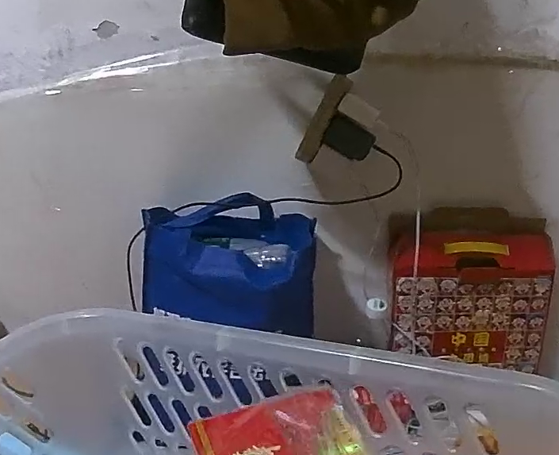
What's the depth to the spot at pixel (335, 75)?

0.806 m

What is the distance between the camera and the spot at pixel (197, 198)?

0.900 m

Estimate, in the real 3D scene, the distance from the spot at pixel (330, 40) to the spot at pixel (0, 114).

0.556 m

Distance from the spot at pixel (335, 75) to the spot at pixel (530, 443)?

0.676 m

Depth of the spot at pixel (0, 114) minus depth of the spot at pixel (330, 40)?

0.243 m

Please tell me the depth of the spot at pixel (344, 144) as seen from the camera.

0.830 m

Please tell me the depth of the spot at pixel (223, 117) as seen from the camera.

0.865 m

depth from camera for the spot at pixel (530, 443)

0.196 m

